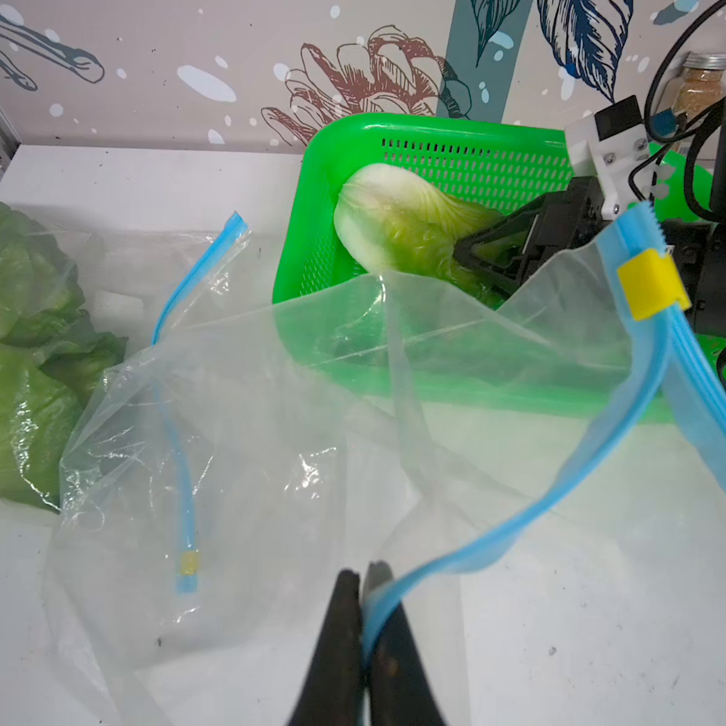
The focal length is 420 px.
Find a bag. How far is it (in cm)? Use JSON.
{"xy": [653, 604], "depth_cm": 30.0}
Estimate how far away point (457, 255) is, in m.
0.32
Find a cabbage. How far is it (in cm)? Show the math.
Position in the image: (403, 224)
Opposite edges: (412, 273), (435, 187)
Span in pixels = sqrt((435 - 412)**2 + (273 - 187)**2) = 89 px
True span ~ 7.6 cm
Distance from the camera = focal length * true span / span in pixels = 420 * 7.6 / 89 = 35.9 cm
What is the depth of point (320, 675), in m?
0.07
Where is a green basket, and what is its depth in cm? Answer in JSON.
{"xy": [490, 163], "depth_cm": 40.9}
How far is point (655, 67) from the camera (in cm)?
49.8
